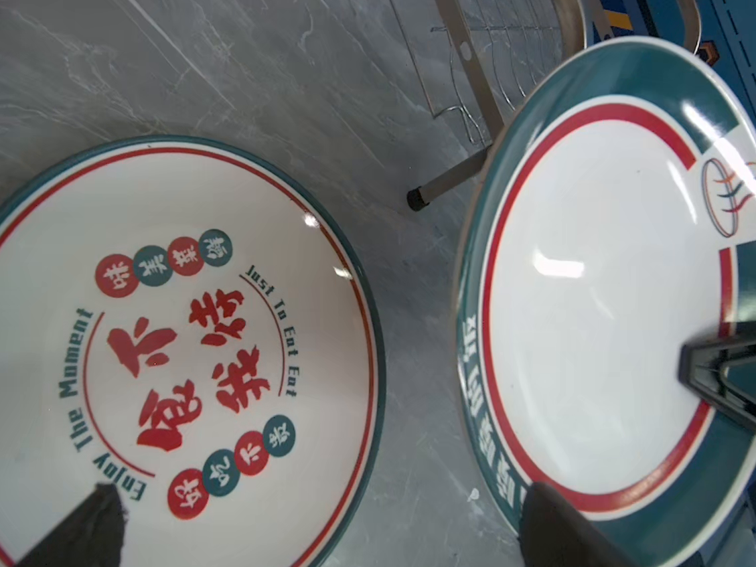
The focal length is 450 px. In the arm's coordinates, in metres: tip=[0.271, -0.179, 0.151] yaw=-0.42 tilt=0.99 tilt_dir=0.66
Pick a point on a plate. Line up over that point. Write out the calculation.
Plate: at (156, 337)
Where the gripper would land: (158, 471)
Error right in the image: about -0.008 m
Error up in the image: about 0.051 m
Image right, in the arm's axes = (cos(yaw), sin(yaw)) = (cos(-0.42), sin(-0.42)) = (0.913, -0.408)
Image up, in the arm's axes = (-sin(yaw), cos(yaw)) = (0.408, 0.913)
Move = error right * image right + error up * image up = -0.008 * (0.913, -0.408) + 0.051 * (0.408, 0.913) = (0.014, 0.050) m
New position = tip + move = (0.271, -0.179) + (0.014, 0.050) = (0.285, -0.129) m
Distance to move = sqrt(0.014^2 + 0.050^2) = 0.052 m
Lined up already (within 0.02 m)? 0.052 >= 0.02, so no
